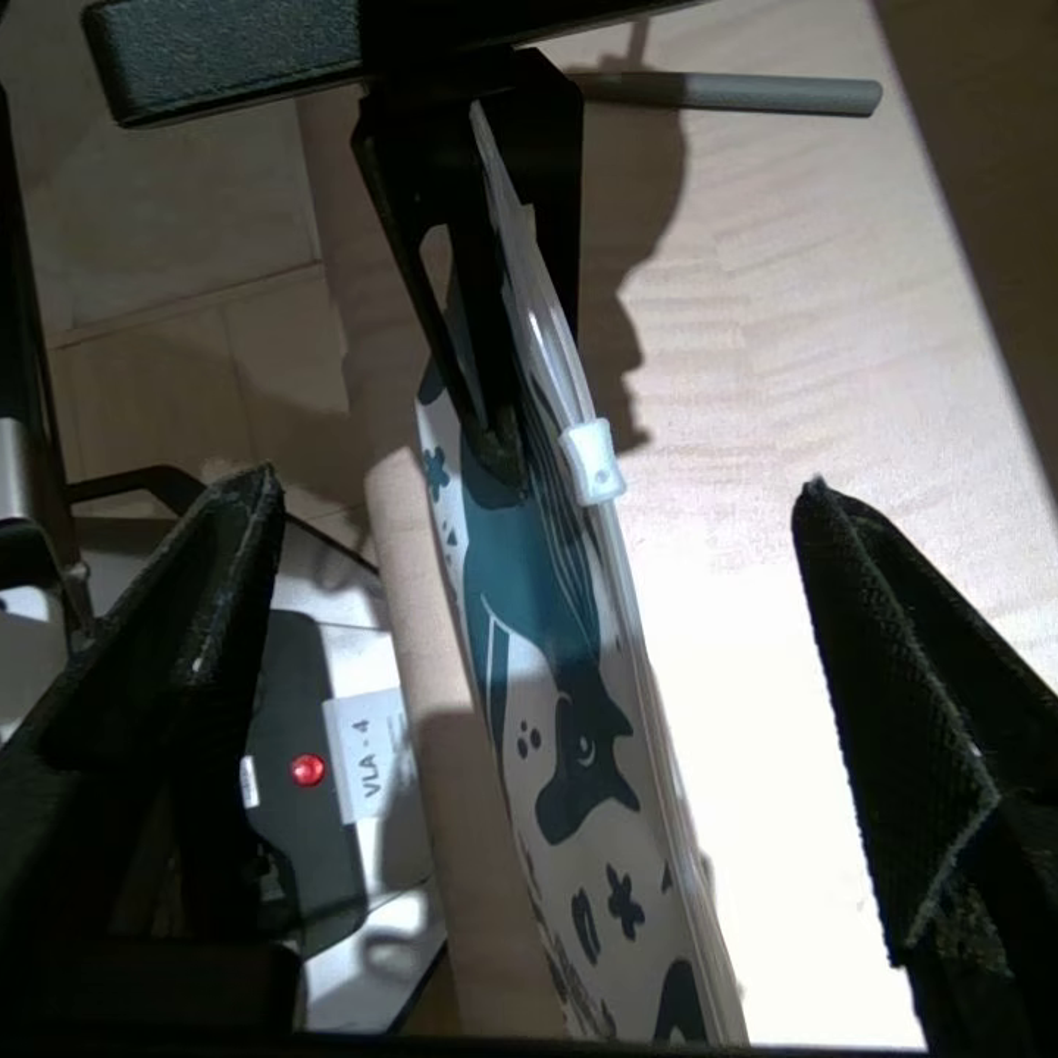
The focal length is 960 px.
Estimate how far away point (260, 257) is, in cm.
121.5
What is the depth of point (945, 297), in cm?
31.3
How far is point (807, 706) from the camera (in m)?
0.28
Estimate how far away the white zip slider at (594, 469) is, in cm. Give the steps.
Actual size ≈ 1.3 cm
Edge pixels: (581, 423), (605, 503)
Apparent size = √((605 - 581)² + (503 - 423)²) = 84 px
Distance = focal length × actual size / apparent size = 960 × 1.3 / 84 = 14.9 cm
